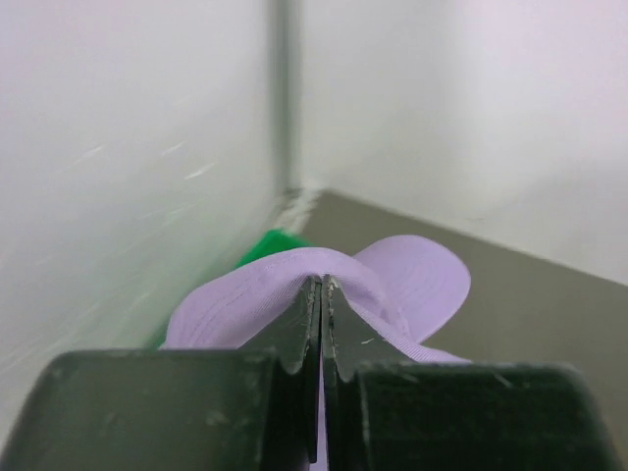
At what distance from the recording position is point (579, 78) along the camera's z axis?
443 millimetres

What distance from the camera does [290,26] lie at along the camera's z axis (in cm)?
52.1

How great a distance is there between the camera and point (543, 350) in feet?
1.817

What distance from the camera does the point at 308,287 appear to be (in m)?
0.129

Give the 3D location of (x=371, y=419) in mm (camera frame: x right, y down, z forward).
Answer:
(4, 15, 31)

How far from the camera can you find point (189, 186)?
0.472 meters

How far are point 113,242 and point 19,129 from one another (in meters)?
0.147

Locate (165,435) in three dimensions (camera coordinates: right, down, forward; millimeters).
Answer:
(-12, 16, 30)

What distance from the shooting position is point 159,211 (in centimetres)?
42.9

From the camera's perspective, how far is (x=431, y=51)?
1.574 feet

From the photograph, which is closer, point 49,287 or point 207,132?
point 49,287

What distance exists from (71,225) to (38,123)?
3.54 inches

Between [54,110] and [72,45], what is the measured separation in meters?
0.047

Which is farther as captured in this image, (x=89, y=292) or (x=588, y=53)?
(x=588, y=53)

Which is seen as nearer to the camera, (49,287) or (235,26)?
(49,287)

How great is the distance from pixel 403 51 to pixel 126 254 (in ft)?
1.360

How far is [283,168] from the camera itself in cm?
70.8

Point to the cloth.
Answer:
[412,280]
